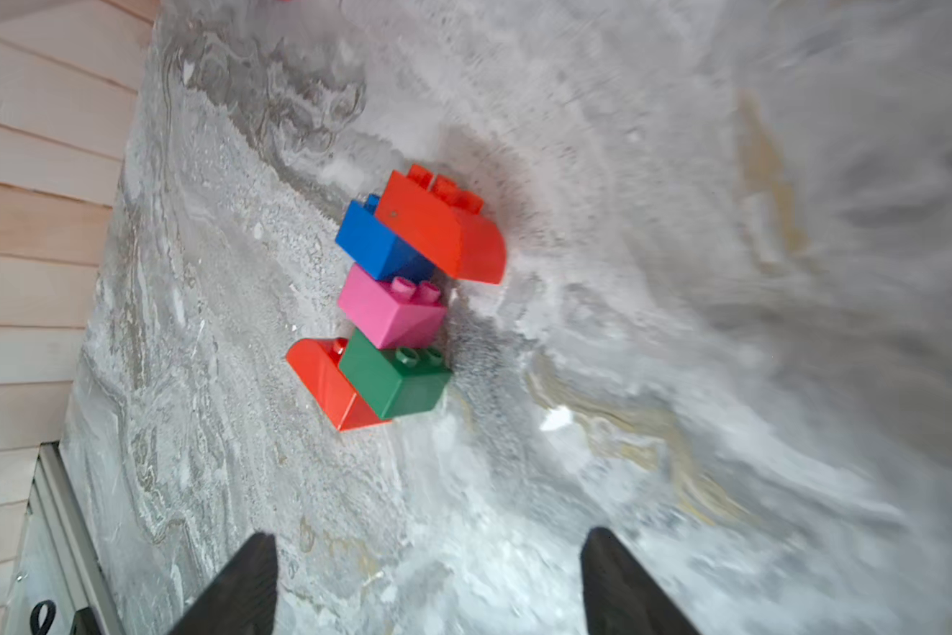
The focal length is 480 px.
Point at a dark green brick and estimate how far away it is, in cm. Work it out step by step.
Position in the image: (401, 378)
Edge pixels: (338, 366), (442, 392)
Size in the image = √((442 - 338)² + (392 - 366)²) = 107 px
Actual size ≈ 4.2 cm
Distance = focal length · actual size / size in the image = 480 · 4.2 / 107 = 18.8 cm
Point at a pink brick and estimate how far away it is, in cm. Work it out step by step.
Position in the image: (396, 309)
Edge pixels: (338, 300), (441, 323)
Size in the image = √((441 - 338)² + (323 - 300)²) = 106 px
Actual size ≈ 4.2 cm
Distance = focal length · actual size / size in the image = 480 · 4.2 / 106 = 19.0 cm
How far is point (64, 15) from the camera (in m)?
0.412
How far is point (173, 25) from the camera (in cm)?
41.8
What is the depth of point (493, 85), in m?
0.197
